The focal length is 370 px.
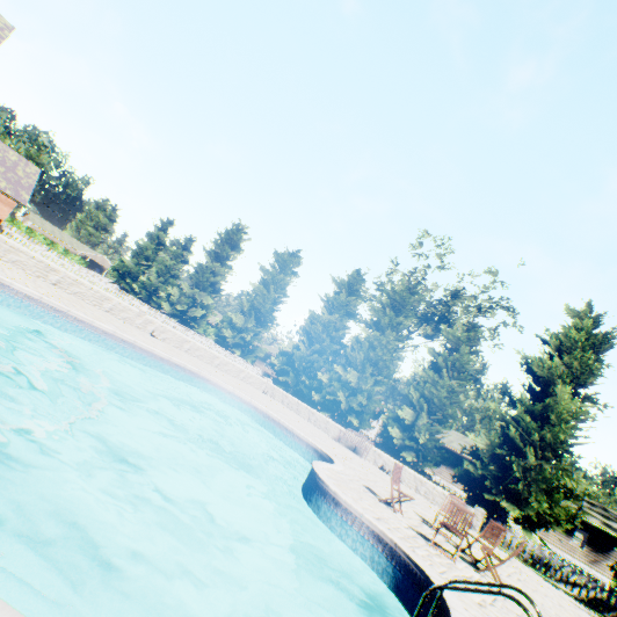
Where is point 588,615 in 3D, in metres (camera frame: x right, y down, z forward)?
(8.90, 9.78, 11.95)

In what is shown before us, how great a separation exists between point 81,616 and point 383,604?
4722mm

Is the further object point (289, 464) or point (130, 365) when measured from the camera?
point (289, 464)

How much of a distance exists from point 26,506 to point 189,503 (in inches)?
168

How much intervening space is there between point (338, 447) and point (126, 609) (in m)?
13.9

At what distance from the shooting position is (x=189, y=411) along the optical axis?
16.0m

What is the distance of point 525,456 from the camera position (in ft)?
64.9

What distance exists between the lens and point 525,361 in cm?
2125

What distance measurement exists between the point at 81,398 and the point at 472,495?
19606 mm

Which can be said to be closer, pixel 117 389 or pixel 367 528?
pixel 367 528

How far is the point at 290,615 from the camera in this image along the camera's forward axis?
740 cm

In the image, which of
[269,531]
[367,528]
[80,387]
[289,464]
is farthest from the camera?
[289,464]

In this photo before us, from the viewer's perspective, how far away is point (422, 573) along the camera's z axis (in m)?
6.14

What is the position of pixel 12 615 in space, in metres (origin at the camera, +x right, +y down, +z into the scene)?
(-1.33, 1.38, 1.64)

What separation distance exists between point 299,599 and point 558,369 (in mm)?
19660

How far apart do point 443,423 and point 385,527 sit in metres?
16.2

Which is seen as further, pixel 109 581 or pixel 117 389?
pixel 117 389

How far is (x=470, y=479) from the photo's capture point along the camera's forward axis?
20.2 m

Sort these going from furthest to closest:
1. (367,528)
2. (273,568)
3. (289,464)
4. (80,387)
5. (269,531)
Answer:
(289,464) > (80,387) > (269,531) > (273,568) > (367,528)

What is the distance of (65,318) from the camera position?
456 inches

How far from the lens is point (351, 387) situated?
80.5 ft

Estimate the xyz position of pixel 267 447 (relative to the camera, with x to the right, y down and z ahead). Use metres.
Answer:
(-1.72, 5.74, 15.29)

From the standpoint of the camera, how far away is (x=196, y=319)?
4033 cm
